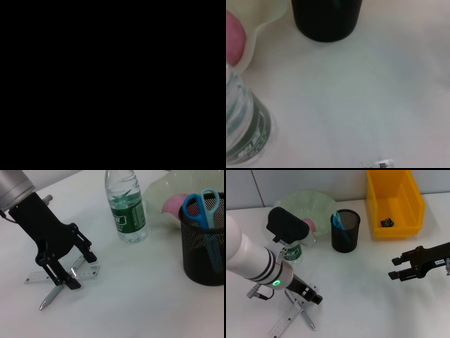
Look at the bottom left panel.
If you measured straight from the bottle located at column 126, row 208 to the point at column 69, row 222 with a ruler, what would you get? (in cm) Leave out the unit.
23.8
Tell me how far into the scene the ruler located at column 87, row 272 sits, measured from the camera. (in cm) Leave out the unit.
38.9
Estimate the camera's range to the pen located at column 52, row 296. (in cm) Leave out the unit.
36.5
